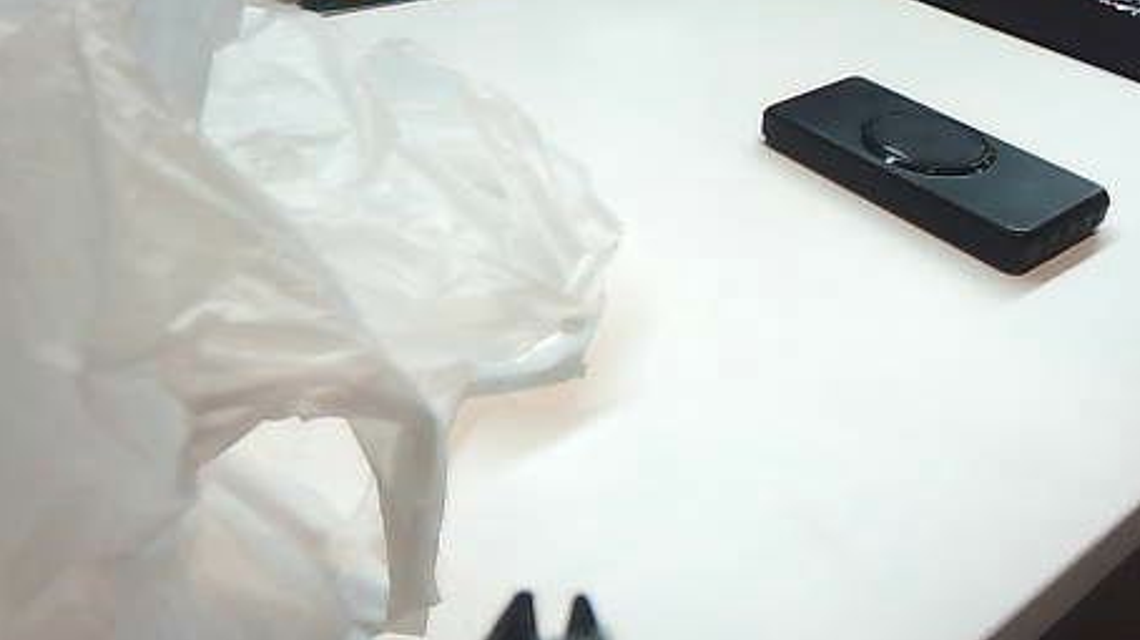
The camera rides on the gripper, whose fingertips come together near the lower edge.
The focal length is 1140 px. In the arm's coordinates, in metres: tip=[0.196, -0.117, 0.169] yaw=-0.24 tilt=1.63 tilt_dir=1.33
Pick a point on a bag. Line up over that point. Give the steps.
Bag: at (189, 264)
Spot straight below the gripper: below the image
Offset right in the image ≈ -0.075 m
Offset up in the image ≈ 0.107 m
Image right, in the arm's axes = (cos(yaw), sin(yaw)) = (cos(-0.24), sin(-0.24)) = (0.971, -0.238)
Image up, in the arm's axes = (-sin(yaw), cos(yaw)) = (0.238, 0.971)
Move = offset right * image right + offset up * image up = -0.075 * (0.971, -0.238) + 0.107 * (0.238, 0.971) = (-0.047, 0.122) m
Goal = tip + move = (0.196, -0.117) + (-0.047, 0.122) = (0.149, 0.005) m
Distance to move = sqrt((-0.047)^2 + 0.122^2) = 0.131 m
Lined up before the move (within 0.02 m)? 0.131 >= 0.02, so no
